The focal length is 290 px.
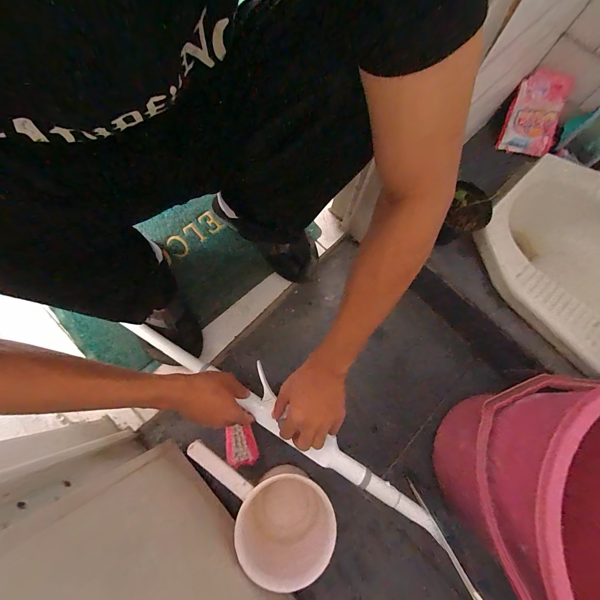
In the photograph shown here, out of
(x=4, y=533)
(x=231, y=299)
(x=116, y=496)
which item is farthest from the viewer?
(x=231, y=299)

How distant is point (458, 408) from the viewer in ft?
1.81

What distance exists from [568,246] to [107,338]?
96.4 cm

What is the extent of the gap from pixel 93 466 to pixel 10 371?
0.21 meters

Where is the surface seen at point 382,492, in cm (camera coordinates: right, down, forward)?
(12.4, 28.9, 43.7)

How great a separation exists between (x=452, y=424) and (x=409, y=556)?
243mm

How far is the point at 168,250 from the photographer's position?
0.61 m

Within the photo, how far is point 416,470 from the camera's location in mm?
575

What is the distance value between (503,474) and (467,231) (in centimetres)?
37.8

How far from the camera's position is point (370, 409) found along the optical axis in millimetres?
590

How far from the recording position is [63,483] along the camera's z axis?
350 millimetres

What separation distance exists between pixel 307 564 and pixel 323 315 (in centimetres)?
40.6

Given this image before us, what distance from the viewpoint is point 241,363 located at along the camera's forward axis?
600 mm

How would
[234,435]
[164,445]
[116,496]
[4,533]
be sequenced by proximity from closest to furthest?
[4,533] < [116,496] < [164,445] < [234,435]

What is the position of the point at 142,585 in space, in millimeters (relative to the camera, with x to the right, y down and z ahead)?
(-166, 302, 307)

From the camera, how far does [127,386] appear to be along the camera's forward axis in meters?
0.33

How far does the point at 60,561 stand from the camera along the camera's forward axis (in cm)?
27.1

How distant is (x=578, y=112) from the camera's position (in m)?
0.57

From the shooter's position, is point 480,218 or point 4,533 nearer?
point 4,533

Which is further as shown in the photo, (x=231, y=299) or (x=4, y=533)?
(x=231, y=299)

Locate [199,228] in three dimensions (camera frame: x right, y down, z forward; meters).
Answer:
(-0.218, -0.156, 0.632)

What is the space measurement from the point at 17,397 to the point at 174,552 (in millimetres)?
254
